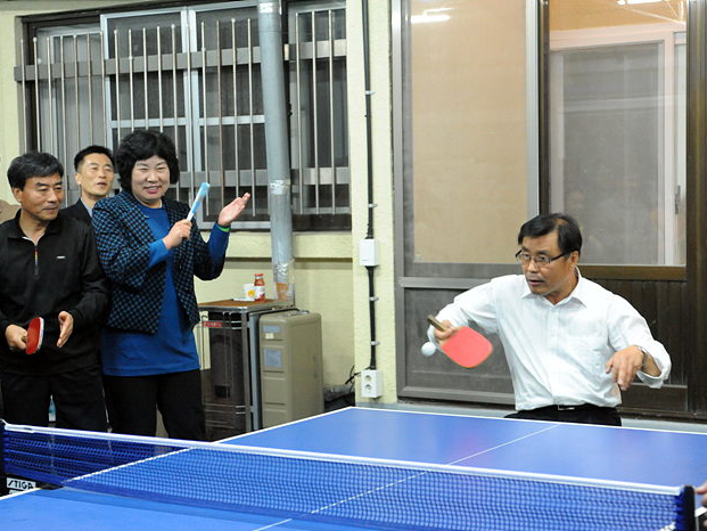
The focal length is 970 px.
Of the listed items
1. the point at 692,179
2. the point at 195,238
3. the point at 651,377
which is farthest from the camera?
the point at 692,179

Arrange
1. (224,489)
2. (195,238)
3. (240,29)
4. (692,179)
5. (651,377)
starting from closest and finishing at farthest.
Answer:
(224,489)
(651,377)
(195,238)
(692,179)
(240,29)

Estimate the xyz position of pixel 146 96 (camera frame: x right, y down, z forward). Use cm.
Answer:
(-146, -119, 687)

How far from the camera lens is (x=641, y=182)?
17.3 feet

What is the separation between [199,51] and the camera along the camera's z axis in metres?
6.73

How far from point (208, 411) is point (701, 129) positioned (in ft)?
10.5

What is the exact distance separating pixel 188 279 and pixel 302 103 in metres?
3.04

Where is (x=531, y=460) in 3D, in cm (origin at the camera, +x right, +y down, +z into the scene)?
(49, 54, 268)

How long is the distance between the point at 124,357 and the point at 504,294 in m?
1.45

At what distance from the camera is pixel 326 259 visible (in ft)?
21.3

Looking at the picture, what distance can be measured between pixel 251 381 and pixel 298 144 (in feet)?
5.69

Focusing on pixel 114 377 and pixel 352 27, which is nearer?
pixel 114 377

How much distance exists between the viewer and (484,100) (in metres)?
5.50

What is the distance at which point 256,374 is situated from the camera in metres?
5.72

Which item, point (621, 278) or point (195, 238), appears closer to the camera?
point (195, 238)

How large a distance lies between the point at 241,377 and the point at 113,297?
6.84ft

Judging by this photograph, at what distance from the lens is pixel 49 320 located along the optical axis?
3660 mm

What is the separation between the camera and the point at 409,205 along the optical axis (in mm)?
5746

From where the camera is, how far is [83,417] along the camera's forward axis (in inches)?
146

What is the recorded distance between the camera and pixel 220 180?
6767mm

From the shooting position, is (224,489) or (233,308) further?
(233,308)

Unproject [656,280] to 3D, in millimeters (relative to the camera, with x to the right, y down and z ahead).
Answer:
(1619, 82, 5190)

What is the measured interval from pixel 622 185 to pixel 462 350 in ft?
7.71
